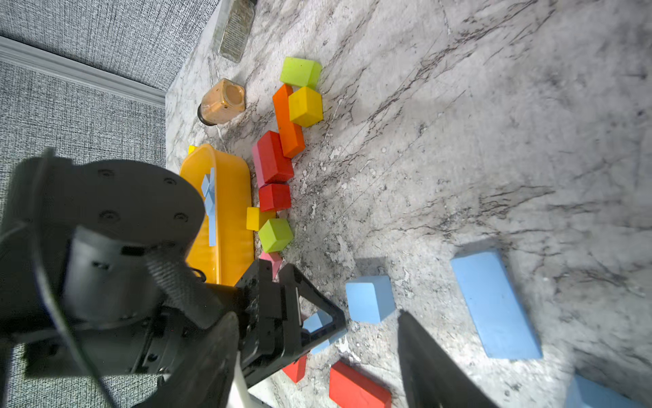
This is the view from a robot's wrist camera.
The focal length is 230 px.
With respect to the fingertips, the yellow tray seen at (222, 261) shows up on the left side of the frame.
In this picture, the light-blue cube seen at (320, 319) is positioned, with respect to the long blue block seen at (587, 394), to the left.
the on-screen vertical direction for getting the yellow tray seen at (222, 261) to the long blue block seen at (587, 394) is down
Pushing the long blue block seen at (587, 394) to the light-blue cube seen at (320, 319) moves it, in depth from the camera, farther
